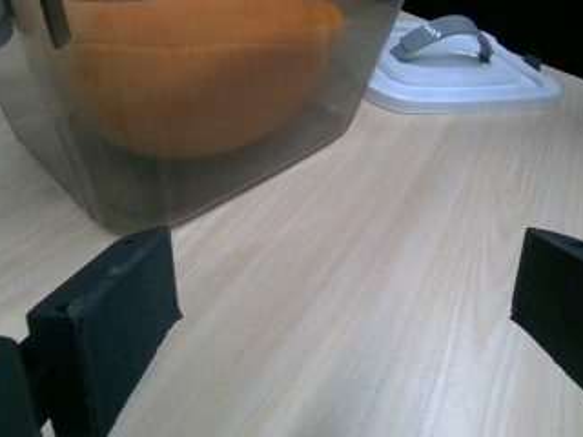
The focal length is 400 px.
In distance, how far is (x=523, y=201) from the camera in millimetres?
273

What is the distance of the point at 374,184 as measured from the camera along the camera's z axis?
261 mm

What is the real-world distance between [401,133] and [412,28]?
0.771 ft

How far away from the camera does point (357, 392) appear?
16.6 cm

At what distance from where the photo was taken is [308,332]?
7.17 inches

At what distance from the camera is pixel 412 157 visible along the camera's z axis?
11.42 inches

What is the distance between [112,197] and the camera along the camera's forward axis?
0.177 metres

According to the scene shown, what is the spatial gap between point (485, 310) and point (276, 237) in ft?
0.387

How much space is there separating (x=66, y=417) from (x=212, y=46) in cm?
13.1

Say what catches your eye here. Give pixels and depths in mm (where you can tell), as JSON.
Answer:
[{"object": "toy", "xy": [197, 82], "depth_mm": 158}, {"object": "container wall", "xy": [40, 135]}, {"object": "lid", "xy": [469, 79], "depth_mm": 364}]

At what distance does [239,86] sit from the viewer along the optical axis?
0.580 ft

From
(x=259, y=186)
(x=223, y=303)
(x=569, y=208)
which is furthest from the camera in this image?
(x=569, y=208)

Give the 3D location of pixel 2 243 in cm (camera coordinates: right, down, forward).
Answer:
(-13.6, 1.2, 19.2)

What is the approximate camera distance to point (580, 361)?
6.8 cm

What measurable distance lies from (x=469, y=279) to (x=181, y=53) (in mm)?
183

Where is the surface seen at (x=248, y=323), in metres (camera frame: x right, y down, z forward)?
(-0.019, 0.048, 0.181)

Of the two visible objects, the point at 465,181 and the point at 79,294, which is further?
the point at 465,181

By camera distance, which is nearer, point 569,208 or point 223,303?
point 223,303
